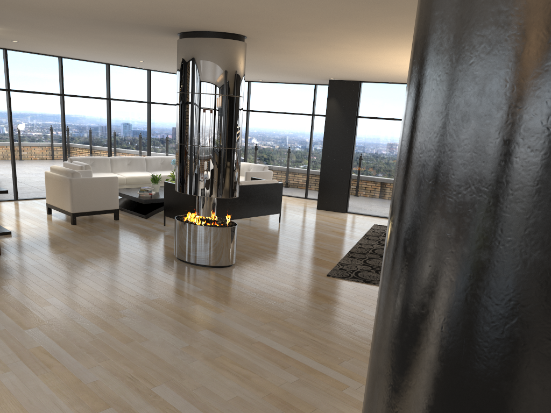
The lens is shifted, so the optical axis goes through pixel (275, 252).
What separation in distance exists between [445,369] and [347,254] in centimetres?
603

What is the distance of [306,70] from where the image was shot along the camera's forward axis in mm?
8493

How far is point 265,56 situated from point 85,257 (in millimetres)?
3831

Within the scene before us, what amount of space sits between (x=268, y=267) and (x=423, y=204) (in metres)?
5.20

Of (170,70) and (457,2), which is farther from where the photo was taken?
(170,70)

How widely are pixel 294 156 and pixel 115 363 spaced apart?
902cm

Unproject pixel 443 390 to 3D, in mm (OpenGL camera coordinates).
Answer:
(355, -293, -1003)

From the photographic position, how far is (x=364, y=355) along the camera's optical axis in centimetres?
397

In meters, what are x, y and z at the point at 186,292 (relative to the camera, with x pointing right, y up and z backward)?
(-0.95, -0.43, -5.10)

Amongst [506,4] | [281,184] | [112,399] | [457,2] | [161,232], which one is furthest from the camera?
[281,184]

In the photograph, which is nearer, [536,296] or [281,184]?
[536,296]

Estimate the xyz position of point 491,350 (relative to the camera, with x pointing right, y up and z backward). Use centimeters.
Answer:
(43, -20, -94)

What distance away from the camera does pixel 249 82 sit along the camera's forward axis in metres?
11.8

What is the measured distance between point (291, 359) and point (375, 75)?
6.35 m

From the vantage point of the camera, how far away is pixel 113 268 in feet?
18.6

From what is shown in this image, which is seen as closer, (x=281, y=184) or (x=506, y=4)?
(x=506, y=4)

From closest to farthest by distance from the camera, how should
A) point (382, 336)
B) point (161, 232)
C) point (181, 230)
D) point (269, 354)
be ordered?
point (382, 336) < point (269, 354) < point (181, 230) < point (161, 232)

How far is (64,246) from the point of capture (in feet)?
21.1

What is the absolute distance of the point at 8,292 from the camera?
15.6 feet

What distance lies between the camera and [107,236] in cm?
709

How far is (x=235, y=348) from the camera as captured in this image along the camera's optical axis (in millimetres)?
3929

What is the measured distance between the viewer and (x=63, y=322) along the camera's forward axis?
13.7ft

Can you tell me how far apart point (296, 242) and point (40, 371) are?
4715 millimetres
